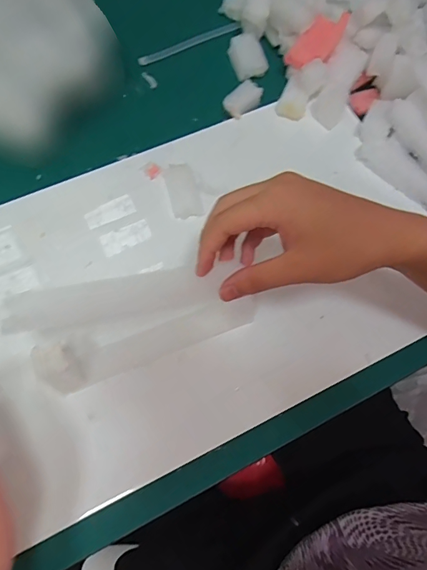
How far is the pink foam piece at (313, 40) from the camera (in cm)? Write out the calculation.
Edge pixels: (344, 12), (301, 67)
Actual size ≈ 8.2 cm
Size in pixels = √((344 - 301)² + (67 - 12)²) = 70 px
Focal length ≈ 420 px
Depth = focal length × actual size / size in pixels = 420 × 8.2 / 70 = 49.2 cm
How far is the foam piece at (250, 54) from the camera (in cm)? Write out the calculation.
Edge pixels: (240, 34), (258, 77)
Actual size ≈ 5.6 cm
Size in pixels = √((258 - 240)² + (77 - 34)²) = 47 px
Depth = focal length × actual size / size in pixels = 420 × 5.6 / 47 = 50.0 cm
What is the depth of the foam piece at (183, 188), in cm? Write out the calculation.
Edge pixels: (173, 164), (188, 218)
Actual size ≈ 5.8 cm
Size in pixels = √((188 - 173)² + (218 - 164)²) = 56 px
Depth = focal length × actual size / size in pixels = 420 × 5.8 / 56 = 43.5 cm
